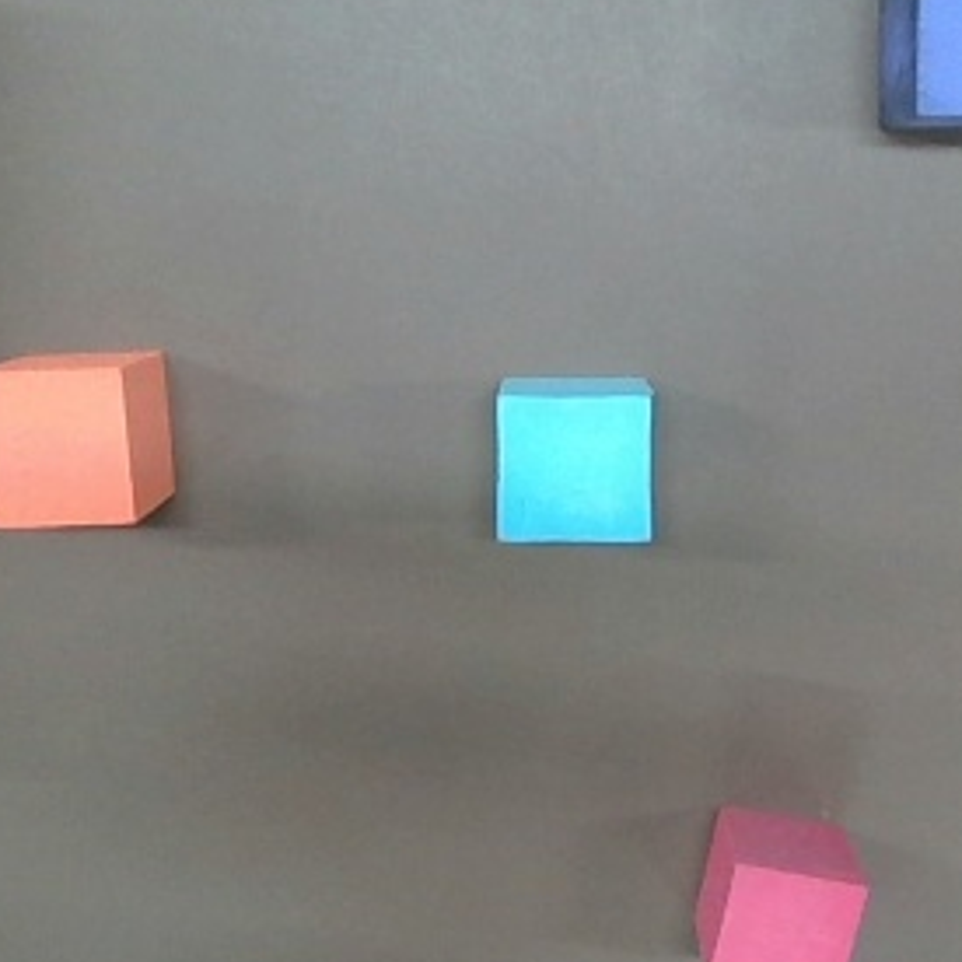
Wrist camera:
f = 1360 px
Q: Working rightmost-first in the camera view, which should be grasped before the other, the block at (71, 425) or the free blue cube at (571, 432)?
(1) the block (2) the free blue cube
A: 2
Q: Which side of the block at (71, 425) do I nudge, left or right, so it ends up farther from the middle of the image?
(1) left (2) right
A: 2
